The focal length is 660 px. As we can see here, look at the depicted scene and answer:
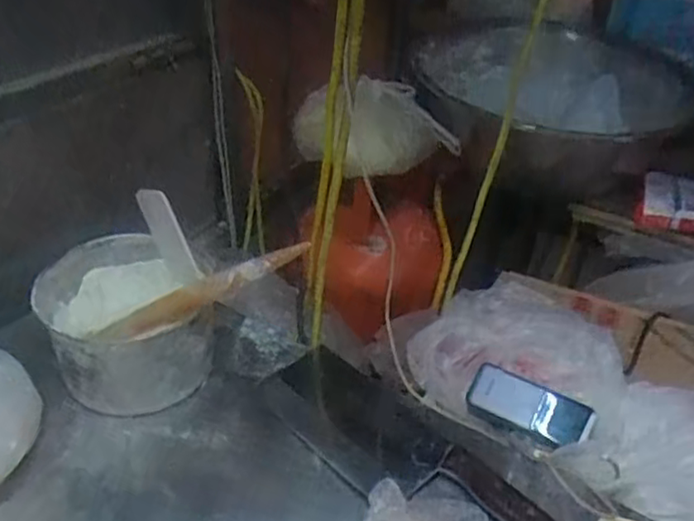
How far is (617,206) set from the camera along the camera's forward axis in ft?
3.364

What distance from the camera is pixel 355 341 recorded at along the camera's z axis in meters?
1.069

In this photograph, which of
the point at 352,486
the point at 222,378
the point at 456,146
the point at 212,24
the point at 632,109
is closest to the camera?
the point at 352,486

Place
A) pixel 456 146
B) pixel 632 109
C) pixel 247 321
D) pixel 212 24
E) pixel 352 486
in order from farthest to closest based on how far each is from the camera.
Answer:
pixel 632 109
pixel 456 146
pixel 212 24
pixel 247 321
pixel 352 486

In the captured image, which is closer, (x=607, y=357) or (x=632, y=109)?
(x=607, y=357)

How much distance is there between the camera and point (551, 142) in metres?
0.895

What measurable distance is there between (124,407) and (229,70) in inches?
21.24

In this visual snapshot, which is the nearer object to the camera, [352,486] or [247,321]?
[352,486]

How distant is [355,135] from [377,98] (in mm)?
67

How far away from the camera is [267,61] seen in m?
0.937

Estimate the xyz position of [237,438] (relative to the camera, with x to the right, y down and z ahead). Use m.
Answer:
(-0.107, 0.175, 0.650)

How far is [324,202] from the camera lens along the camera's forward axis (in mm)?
649

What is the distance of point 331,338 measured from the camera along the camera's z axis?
1049 mm

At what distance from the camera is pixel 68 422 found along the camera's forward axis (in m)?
0.646

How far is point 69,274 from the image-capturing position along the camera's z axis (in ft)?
2.225

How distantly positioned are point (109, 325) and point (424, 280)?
0.672 metres

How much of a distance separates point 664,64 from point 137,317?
0.949 metres

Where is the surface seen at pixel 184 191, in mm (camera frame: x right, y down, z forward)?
(-249, -106, 1015)

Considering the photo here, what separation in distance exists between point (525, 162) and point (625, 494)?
1.554 ft

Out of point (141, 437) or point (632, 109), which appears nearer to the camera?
point (141, 437)

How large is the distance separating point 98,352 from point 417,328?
1.190 ft

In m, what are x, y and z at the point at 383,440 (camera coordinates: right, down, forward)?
(0.035, 0.174, 0.639)

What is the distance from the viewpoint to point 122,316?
644 millimetres
